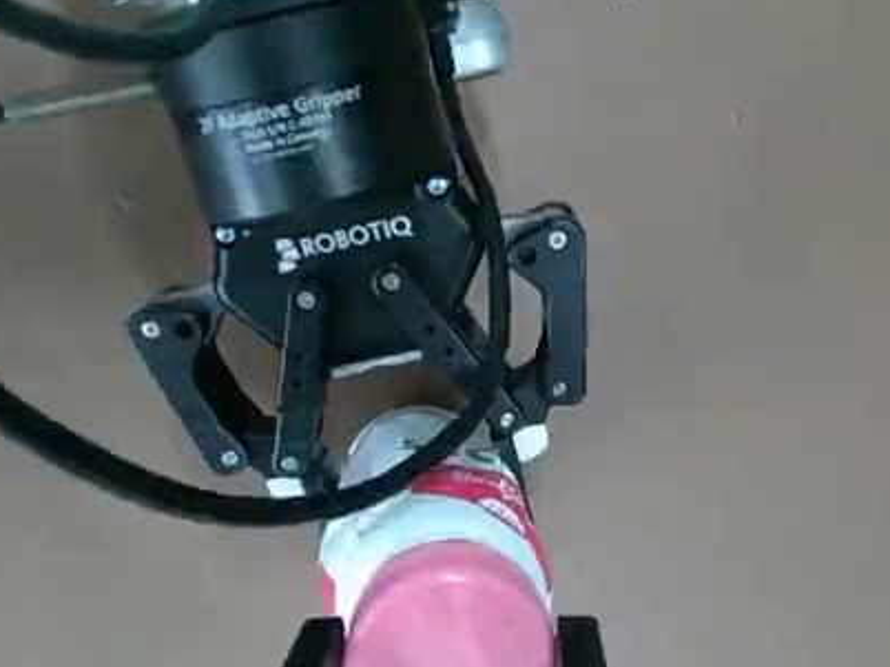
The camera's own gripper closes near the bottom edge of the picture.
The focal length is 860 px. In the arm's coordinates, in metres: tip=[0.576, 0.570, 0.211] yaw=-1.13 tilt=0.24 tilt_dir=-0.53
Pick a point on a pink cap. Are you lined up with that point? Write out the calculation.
Pink cap: pixel (448, 665)
Where the gripper would land: (454, 646)
Offset right in the picture ≈ -0.001 m
Offset up in the picture ≈ -0.004 m
Picture right, in the arm's axes = (cos(yaw), sin(yaw)) = (cos(-1.13), sin(-1.13)) = (0.427, -0.904)
Picture up, in the arm's axes = (-sin(yaw), cos(yaw)) = (0.904, 0.427)
Move = offset right × picture right + offset up × picture up = -0.001 × (0.427, -0.904) + (-0.004) × (0.904, 0.427) = (-0.004, -0.001) m
Target = tip + move = (0.576, 0.570) + (-0.004, -0.001) = (0.572, 0.569) m
Distance to move = √((-0.004)² + (-0.001)²) = 0.004 m
Lined up (within 0.02 m)? 0.004 < 0.02, so yes
